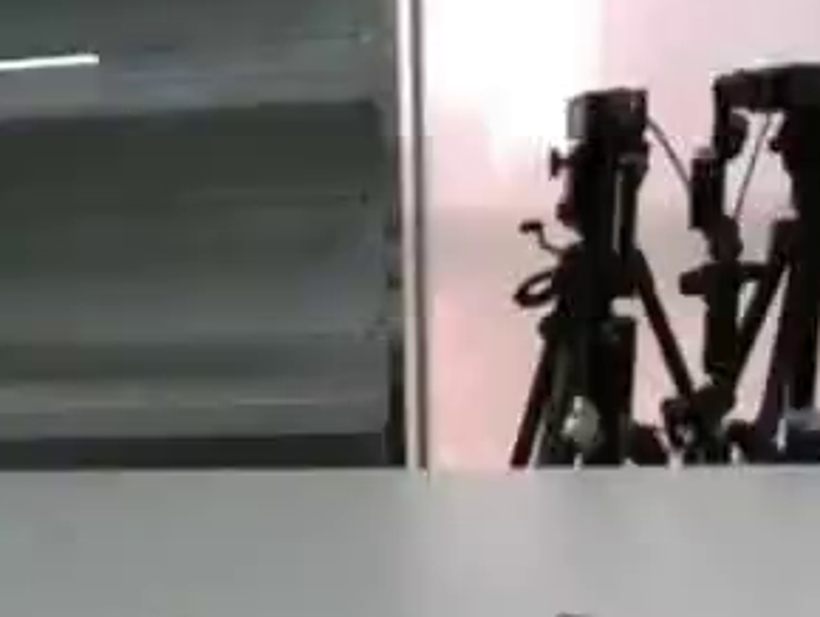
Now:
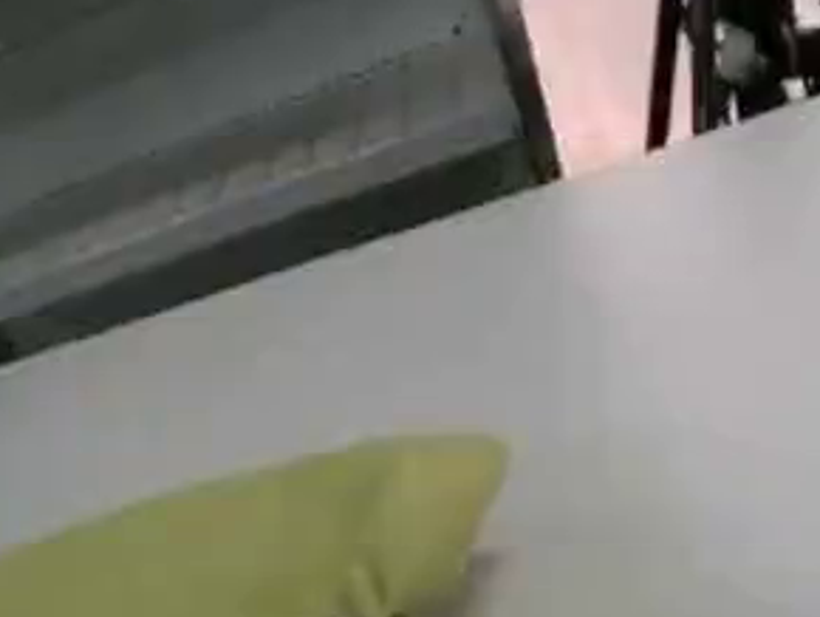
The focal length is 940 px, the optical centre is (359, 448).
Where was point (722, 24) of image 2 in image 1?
[582, 397]
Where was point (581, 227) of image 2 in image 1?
[363, 510]
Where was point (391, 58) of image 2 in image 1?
[310, 335]
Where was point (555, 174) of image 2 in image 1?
[406, 465]
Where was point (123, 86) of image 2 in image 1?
[69, 279]
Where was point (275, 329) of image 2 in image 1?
[82, 514]
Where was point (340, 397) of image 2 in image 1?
[102, 583]
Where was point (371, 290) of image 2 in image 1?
[177, 507]
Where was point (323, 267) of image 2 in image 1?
[150, 478]
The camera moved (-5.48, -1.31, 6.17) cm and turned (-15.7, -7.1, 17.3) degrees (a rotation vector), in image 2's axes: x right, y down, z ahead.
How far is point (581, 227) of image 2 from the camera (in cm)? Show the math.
In image 1: (363, 510)
Lens distortion: small
With the camera's turn undone = (363, 510) rotated by (15.7, 7.1, -17.3) degrees = (460, 230)
Disparity in x = 460 - 581 = -121 px
Pixels from centre = 460 - 359 = 101 px
Depth = (focal length × move right - pixels from centre × move ahead) / disparity = (940 × (-5.48) - 101 × 6.17) / (-121) = (-5151.2 - 623.17) / (-121) = -5774.37 / (-121) = 47.7 cm
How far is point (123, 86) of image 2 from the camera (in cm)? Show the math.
In image 1: (69, 279)
Lens distortion: small
With the camera's turn undone = (69, 279) rotated by (15.7, 7.1, -17.3) degrees = (96, 92)
Disparity in x = 96 - 123 = -27 px
Pixels from centre = 96 - 359 = -263 px
Depth = (focal length × move right - pixels from centre × move ahead) / disparity = (940 × (-5.48) - (-263) × 6.17) / (-27) = (-5151.2 - (-1622.71)) / (-27) = -3528.49 / (-27) = 130.7 cm
